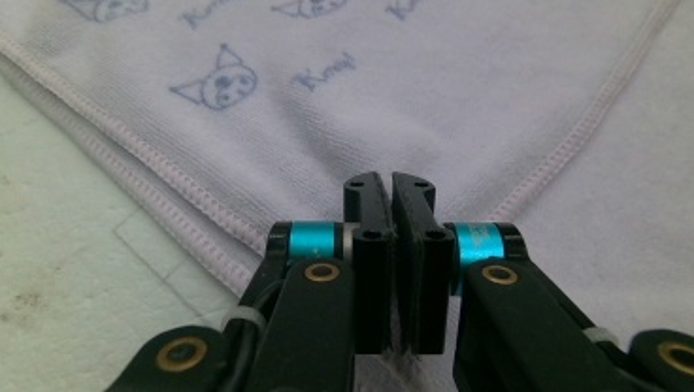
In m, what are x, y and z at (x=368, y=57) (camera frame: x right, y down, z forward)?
(0.008, -0.054, 0.160)

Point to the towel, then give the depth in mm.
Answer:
[417,66], 158 mm

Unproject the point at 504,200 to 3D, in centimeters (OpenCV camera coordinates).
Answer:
(4.4, 0.1, 11.5)

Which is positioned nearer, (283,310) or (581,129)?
(283,310)

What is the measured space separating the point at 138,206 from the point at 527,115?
131 mm

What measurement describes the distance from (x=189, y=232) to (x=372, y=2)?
12.0 cm

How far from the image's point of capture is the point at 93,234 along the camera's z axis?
122 mm

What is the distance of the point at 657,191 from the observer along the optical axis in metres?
0.133

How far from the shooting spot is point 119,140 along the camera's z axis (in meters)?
0.138

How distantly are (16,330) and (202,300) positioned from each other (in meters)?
0.049

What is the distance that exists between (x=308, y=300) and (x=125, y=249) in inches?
3.19

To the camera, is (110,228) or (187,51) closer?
(110,228)

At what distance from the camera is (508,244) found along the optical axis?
8.1cm

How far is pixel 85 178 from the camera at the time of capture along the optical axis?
0.430ft

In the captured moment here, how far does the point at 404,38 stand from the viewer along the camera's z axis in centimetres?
16.4

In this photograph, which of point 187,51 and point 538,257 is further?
point 187,51

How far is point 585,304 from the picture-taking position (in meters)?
0.108

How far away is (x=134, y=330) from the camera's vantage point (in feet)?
0.359
